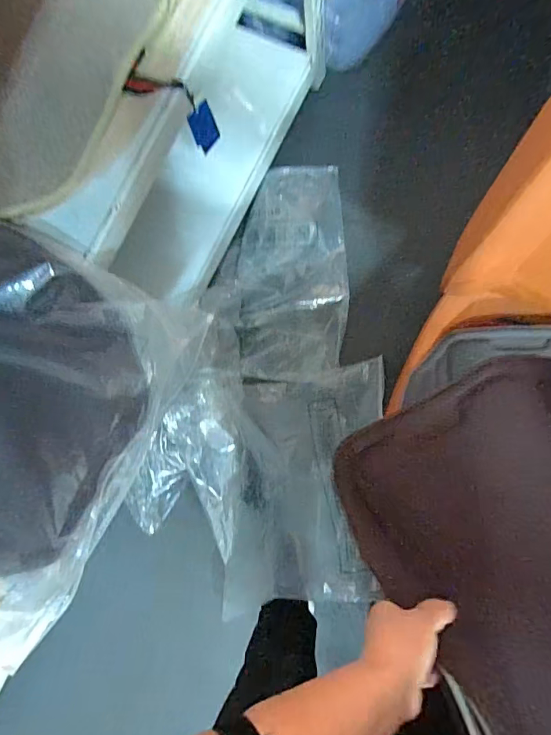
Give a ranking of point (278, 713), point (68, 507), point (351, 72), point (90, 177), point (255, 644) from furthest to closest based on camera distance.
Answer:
point (351, 72) > point (255, 644) > point (90, 177) > point (68, 507) > point (278, 713)

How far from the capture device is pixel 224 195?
1042 mm

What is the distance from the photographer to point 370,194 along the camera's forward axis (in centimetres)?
112.3

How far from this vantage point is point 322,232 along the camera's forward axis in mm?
1112

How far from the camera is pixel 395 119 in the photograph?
1083 millimetres

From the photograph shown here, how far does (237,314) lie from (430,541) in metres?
0.696

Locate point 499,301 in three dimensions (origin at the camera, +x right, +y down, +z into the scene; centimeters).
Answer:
(44.5, -13.1, 88.2)

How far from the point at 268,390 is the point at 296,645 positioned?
549 millimetres

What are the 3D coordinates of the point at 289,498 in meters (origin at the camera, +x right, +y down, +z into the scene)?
(0.032, 0.311, 1.053)

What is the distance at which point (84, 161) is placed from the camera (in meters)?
0.647

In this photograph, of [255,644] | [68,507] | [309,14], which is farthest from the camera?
[309,14]

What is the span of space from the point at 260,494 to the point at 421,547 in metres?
0.620

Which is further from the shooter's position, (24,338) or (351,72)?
(351,72)

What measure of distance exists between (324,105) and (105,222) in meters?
0.774

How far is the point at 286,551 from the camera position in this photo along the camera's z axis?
1038mm

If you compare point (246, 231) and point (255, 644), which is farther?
point (246, 231)

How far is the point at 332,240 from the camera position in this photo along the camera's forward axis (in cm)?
111.3

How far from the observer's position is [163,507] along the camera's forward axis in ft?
3.654

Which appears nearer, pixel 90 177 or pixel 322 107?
pixel 90 177

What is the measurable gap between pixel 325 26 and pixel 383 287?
61.8 centimetres

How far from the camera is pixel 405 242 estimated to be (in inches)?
42.98

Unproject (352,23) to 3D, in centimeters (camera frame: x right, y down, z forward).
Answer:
(17.9, -79.6, 102.9)

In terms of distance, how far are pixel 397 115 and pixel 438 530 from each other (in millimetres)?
984
